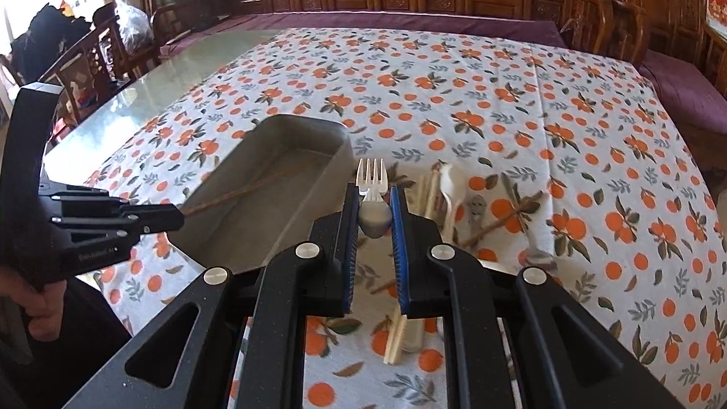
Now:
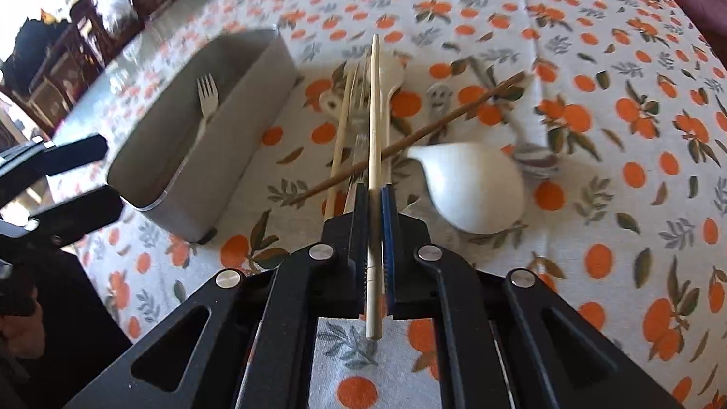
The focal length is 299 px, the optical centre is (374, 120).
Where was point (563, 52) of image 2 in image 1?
[570, 172]
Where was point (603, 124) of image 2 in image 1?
[595, 233]
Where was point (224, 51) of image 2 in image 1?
[282, 129]
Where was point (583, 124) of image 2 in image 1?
[580, 233]
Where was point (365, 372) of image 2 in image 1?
[426, 406]
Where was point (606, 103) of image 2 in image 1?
[599, 216]
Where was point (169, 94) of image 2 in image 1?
[232, 160]
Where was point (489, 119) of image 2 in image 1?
[513, 228]
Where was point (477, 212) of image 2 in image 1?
hidden
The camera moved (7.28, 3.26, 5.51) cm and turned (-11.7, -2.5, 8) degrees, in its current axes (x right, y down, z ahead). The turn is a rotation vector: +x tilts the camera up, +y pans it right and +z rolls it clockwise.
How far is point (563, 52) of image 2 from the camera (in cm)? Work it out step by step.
Match in image 1: (570, 172)
Lens distortion: too large to triangulate
Depth ≈ 23.8 cm
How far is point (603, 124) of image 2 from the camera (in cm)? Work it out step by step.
Match in image 1: (595, 233)
Lens distortion: too large to triangulate
Depth ≈ 17.7 cm
